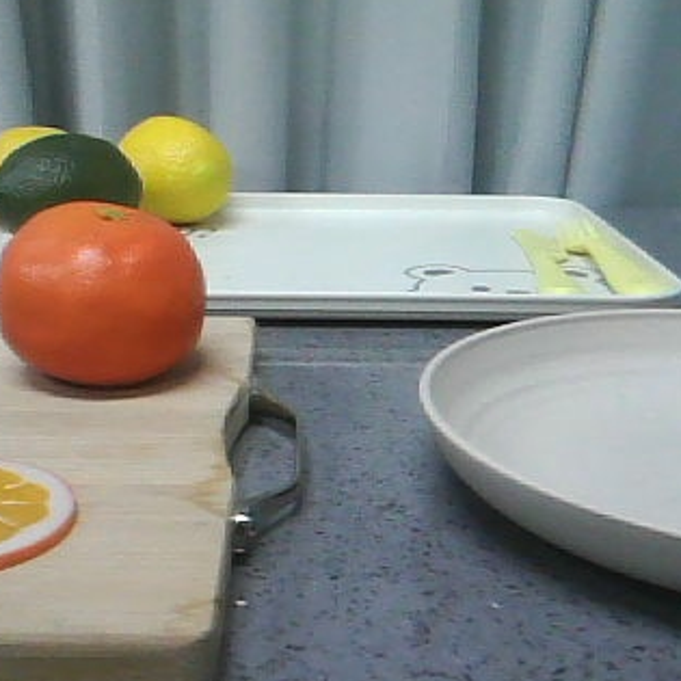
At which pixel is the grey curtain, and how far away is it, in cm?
(619, 91), 73.5 cm
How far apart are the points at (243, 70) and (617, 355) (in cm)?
42.9
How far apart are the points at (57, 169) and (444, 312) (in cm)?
23.4
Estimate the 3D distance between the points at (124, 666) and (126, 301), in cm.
14.7
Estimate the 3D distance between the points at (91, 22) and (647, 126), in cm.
39.9
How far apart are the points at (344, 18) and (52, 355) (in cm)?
52.2
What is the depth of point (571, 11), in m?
0.715
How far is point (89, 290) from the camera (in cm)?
32.8
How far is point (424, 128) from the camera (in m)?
0.736
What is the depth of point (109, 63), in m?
0.737
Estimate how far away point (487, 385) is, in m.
0.369
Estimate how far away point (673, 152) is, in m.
0.800
